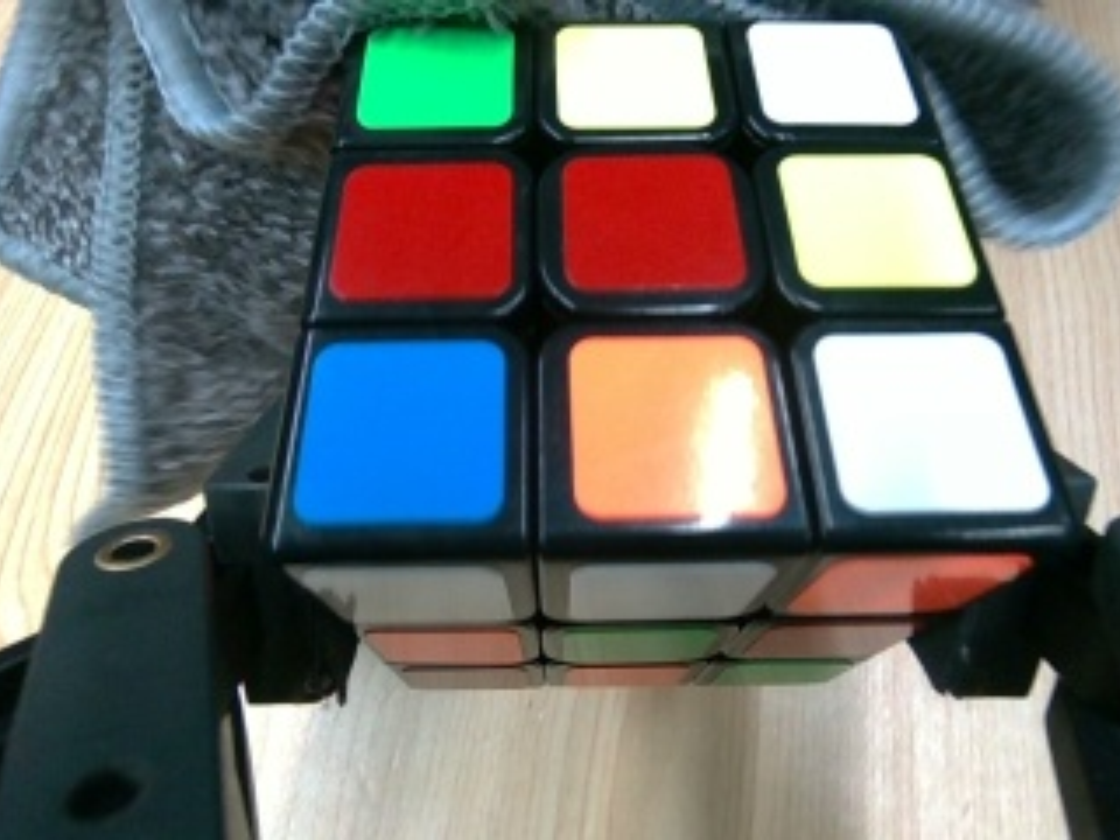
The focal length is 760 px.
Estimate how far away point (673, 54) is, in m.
0.087
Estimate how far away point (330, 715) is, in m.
0.154
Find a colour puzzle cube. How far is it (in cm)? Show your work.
Pixel: (670, 456)
Endpoints: (300, 358), (1018, 351)
Size in pixels = √((1018 − 300)² + (358 − 351)²) = 718 px
Physical size ≈ 6.8 cm
Depth = focal length × physical size ÷ size in pixels = 760 × 6.8 ÷ 718 = 7.2 cm
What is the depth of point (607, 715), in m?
0.147
